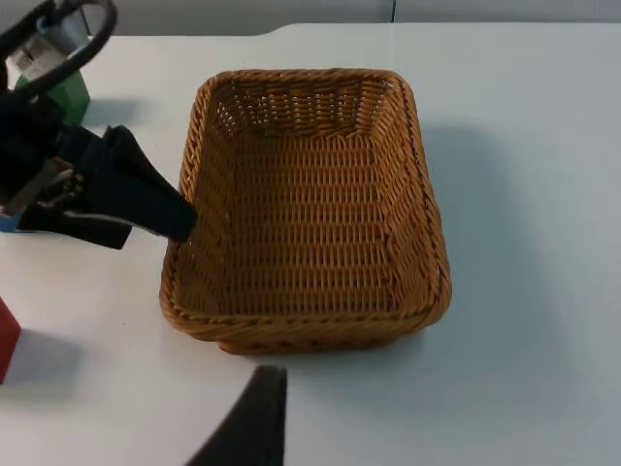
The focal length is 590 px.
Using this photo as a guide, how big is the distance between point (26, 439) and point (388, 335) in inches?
10.07

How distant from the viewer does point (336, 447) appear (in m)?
0.398

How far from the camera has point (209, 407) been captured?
0.418 meters

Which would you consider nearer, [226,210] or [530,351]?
[530,351]

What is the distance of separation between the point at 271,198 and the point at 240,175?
0.149 feet

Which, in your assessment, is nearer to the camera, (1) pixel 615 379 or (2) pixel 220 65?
(1) pixel 615 379

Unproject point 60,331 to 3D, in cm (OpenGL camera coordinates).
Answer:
(-19.3, -6.3, -46.2)

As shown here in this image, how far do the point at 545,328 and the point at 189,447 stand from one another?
27.7cm

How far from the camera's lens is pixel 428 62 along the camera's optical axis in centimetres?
69.9

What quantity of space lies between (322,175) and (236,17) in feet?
1.161

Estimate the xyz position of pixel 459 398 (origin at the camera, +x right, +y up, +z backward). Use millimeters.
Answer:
(106, -105, -420)

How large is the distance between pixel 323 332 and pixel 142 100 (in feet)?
1.300

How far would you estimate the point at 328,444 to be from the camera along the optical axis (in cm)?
39.9

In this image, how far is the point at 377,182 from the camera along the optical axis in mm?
558

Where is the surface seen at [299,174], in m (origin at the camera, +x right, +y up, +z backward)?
(-0.010, 0.073, -0.569)

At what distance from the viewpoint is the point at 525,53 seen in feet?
2.323

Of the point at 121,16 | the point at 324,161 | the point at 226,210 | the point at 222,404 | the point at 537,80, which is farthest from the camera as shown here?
the point at 121,16

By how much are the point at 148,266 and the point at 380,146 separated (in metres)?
0.249

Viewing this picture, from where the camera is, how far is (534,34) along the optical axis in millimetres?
737

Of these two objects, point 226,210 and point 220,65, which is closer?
point 226,210

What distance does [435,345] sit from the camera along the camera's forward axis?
17.65 inches

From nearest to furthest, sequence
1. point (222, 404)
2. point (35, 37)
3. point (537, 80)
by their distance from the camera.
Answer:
point (35, 37) < point (222, 404) < point (537, 80)

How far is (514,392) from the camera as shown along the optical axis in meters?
0.422
